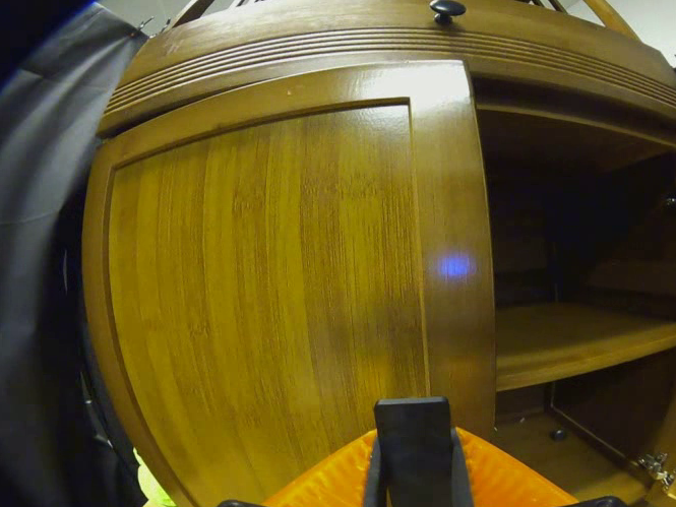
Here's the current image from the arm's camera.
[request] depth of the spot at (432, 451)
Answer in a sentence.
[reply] The camera sees the spot at (432, 451) at a depth of 10.1 cm.
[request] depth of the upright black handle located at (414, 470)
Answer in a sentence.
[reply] The camera sees the upright black handle located at (414, 470) at a depth of 10.1 cm.
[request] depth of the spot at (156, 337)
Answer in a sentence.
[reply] The camera sees the spot at (156, 337) at a depth of 18.1 cm.
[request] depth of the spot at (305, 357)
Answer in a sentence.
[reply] The camera sees the spot at (305, 357) at a depth of 16.9 cm.
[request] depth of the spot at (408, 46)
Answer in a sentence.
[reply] The camera sees the spot at (408, 46) at a depth of 17.3 cm.
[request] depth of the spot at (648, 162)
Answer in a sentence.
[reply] The camera sees the spot at (648, 162) at a depth of 22.4 cm.
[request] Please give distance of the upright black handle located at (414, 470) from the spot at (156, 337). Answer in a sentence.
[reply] From the upright black handle located at (414, 470) to the spot at (156, 337) it is 17.3 cm.
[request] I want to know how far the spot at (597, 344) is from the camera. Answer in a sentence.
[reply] The distance from the camera to the spot at (597, 344) comes out to 17.8 cm.
